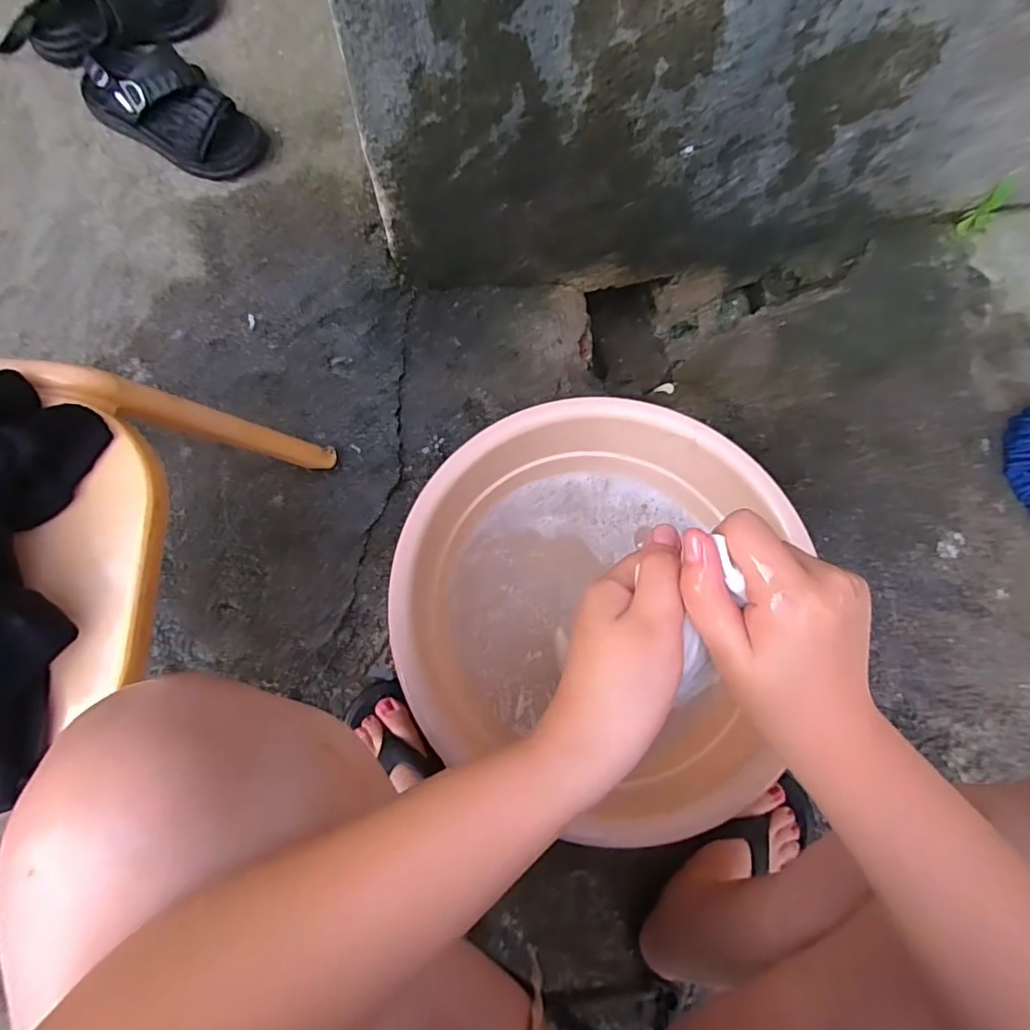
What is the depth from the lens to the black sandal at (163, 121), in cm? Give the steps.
Edge pixels: (87, 57), (264, 159)
Actual size across the view ~ 25.4 cm
Apparent size = sqrt((264 - 87)**2 + (159 - 57)**2) = 204 px
Focal length ~ 560 px
Distance from the camera = focal length * actual size / apparent size = 560 * 25.4 / 204 = 69.7 cm
